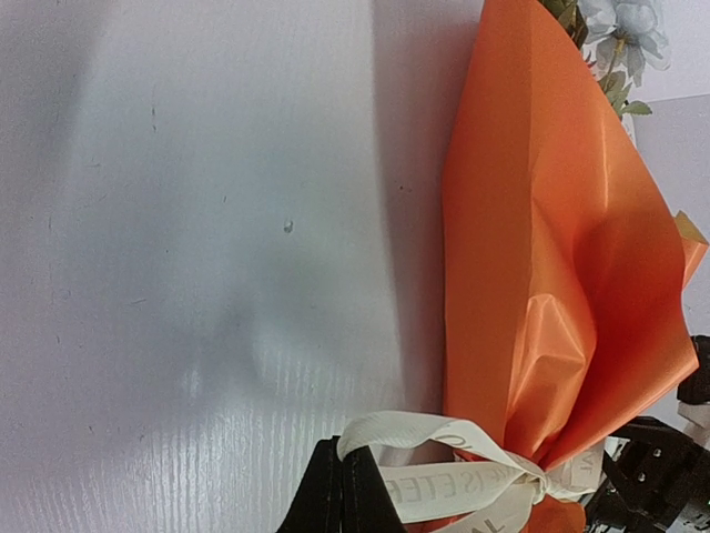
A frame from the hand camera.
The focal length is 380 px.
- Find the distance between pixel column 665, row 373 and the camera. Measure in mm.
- The depth is 113 millimeters.
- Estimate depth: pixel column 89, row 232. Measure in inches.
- Roughly 3.7 inches.
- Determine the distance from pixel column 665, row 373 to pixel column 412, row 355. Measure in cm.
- I'd say 11.8 centimeters.
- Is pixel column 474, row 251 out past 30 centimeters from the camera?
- no
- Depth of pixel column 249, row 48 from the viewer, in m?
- Looks like 0.123 meters.
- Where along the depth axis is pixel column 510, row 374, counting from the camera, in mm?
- 127 millimeters.
